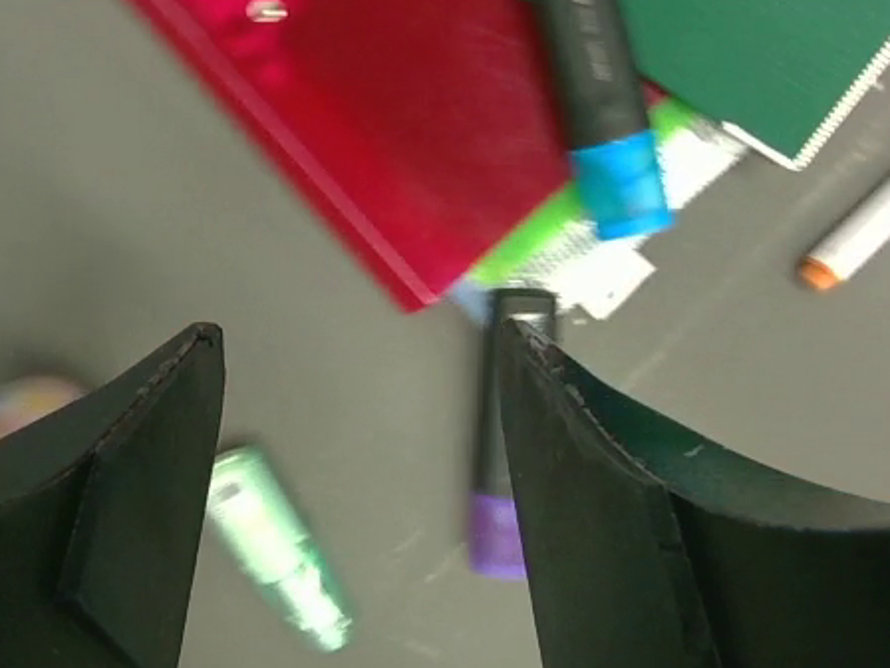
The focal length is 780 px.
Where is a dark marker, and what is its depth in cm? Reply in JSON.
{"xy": [591, 62], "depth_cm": 24.0}
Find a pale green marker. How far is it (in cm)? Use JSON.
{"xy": [281, 549], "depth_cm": 28.1}
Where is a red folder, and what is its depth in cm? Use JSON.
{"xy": [302, 22], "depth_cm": 26.0}
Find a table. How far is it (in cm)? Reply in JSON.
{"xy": [356, 342], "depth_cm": 28.5}
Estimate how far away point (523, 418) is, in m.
0.126
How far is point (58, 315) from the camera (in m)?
0.291
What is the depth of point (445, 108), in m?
0.261
